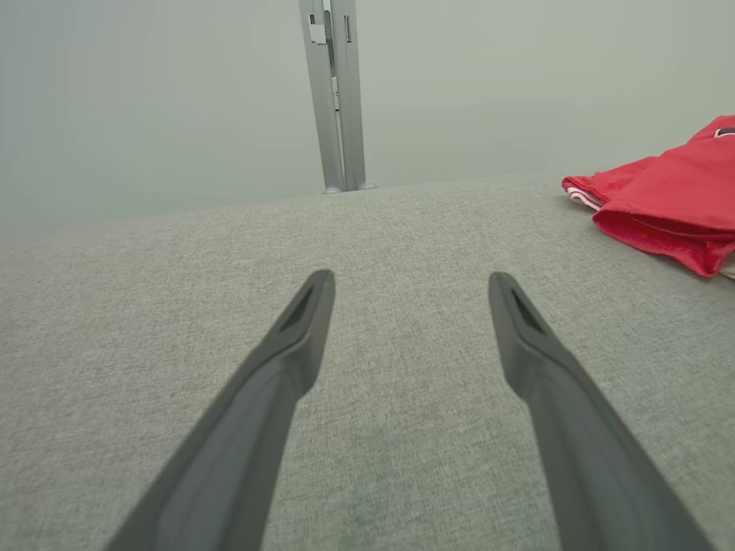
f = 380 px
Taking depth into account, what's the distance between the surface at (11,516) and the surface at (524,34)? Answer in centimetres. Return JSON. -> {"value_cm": 76.4}
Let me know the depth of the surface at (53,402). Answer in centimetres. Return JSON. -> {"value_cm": 17.2}
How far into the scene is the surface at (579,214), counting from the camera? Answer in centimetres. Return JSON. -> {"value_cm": 27.7}
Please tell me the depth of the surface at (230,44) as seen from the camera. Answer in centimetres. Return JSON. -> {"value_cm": 52.4}
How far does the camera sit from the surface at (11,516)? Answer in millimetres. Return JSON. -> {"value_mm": 134}
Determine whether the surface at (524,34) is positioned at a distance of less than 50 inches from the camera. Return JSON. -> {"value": true}
